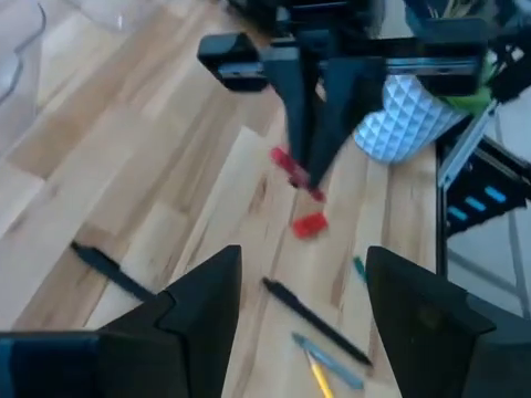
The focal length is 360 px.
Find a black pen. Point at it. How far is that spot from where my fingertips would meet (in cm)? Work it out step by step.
Where the fingertips would meet: pixel (311, 264), depth ~ 11.0 cm
Black pen: pixel (279, 291), depth ~ 36.2 cm
Forward = object depth - fingertip depth = 36.2 - 11.0 = 25.2 cm
Right of the fingertips ~ -0.9 cm
Down from the fingertips ~ 7.1 cm
Total distance = sqrt(forward**2 + right**2 + down**2) = sqrt(25.2**2 + (-0.9)**2 + 7.1**2) = 26.2 cm
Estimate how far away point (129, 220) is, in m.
0.33
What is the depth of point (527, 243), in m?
2.27
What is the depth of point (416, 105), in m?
0.44
